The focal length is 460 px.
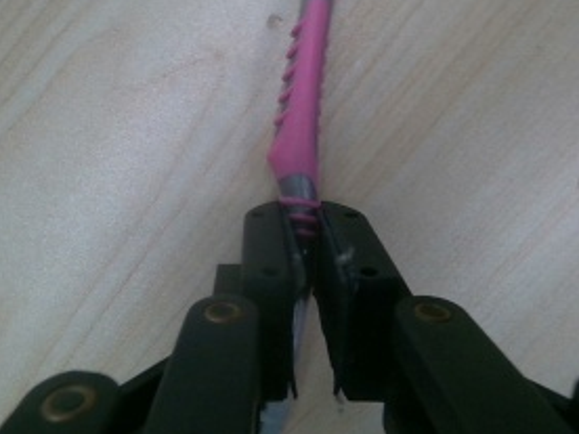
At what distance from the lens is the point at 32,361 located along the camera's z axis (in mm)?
109

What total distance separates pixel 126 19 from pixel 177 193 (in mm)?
41

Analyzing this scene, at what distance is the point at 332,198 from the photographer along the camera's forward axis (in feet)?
0.336

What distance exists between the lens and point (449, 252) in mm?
115

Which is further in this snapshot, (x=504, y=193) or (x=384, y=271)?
(x=504, y=193)

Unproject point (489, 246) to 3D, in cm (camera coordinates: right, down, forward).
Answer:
(4.9, 0.7, 11.6)

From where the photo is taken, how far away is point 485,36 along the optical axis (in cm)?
10.8

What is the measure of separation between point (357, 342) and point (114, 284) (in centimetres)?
6.2

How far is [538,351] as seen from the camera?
0.397 feet

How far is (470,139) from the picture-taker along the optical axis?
11.1cm

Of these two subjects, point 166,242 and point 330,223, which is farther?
point 166,242

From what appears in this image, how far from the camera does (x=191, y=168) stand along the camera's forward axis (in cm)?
10.6

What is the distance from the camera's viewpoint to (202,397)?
0.054m

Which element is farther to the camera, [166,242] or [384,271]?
[166,242]

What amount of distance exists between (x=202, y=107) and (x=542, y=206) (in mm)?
85

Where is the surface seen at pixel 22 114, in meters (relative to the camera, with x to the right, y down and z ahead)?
(-0.062, -0.024, 0.100)

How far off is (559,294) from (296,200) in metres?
0.075

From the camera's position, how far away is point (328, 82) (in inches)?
4.17

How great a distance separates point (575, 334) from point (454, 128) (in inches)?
2.45

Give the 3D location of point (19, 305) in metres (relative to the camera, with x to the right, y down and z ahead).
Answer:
(-0.066, 0.022, 0.107)

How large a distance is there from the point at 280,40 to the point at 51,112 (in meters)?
0.055
